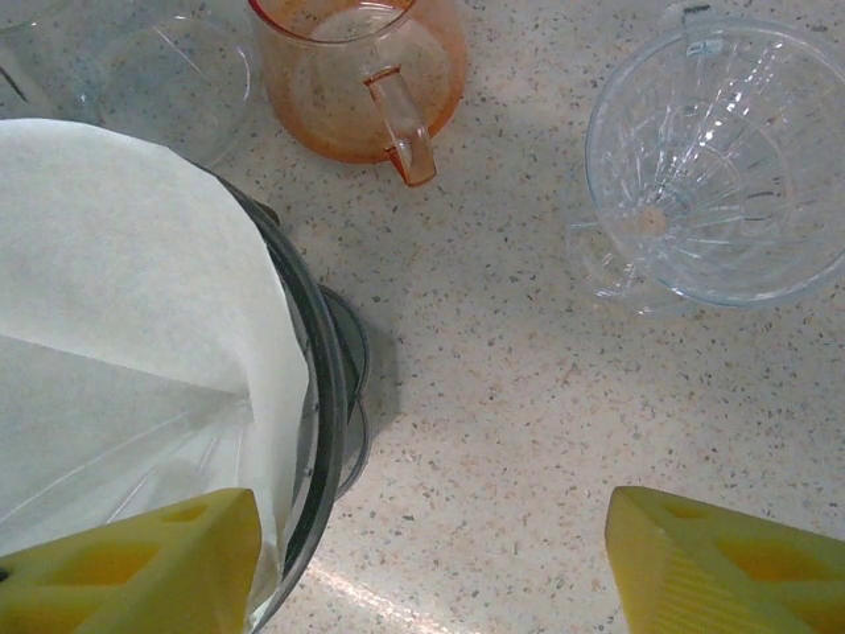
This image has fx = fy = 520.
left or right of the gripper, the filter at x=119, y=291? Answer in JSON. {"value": "left"}
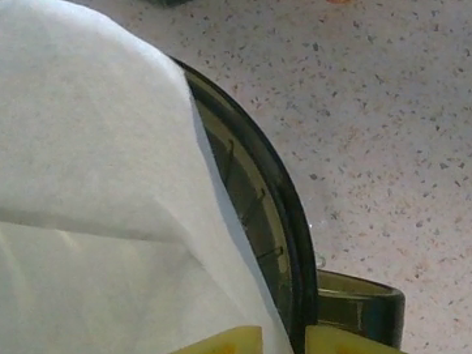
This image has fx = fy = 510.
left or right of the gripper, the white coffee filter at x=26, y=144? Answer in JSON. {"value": "left"}
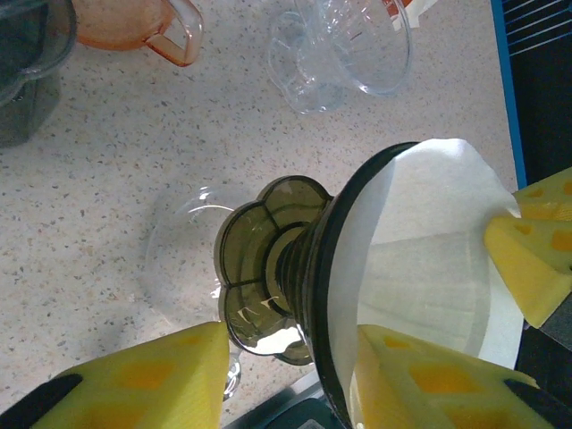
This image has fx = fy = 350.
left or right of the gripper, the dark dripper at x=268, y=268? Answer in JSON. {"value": "left"}
